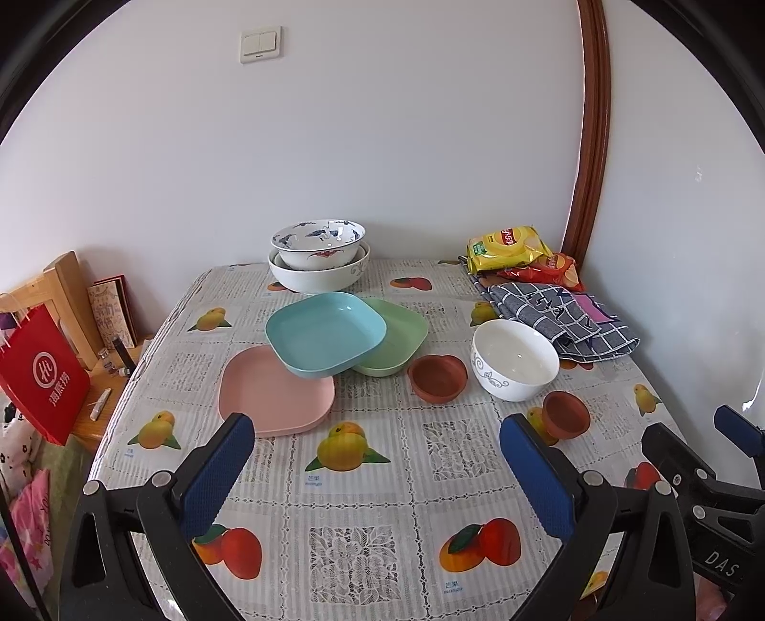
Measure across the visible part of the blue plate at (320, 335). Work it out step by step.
Actual span ≈ 14.2 cm
Edge pixels: (276, 354), (376, 312)
Apparent span = sqrt((376 - 276)^2 + (354 - 312)^2) = 108 px
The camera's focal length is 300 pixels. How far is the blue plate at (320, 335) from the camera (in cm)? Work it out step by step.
Distance = focal length * actual span / apparent span = 300 * 14.2 / 108 = 39.4 cm
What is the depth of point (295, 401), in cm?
34.0
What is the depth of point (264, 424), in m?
0.31
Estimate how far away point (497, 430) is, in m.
0.32
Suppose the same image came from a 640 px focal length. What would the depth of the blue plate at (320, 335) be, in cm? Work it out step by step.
Distance = focal length * actual span / apparent span = 640 * 14.2 / 108 = 84.1 cm
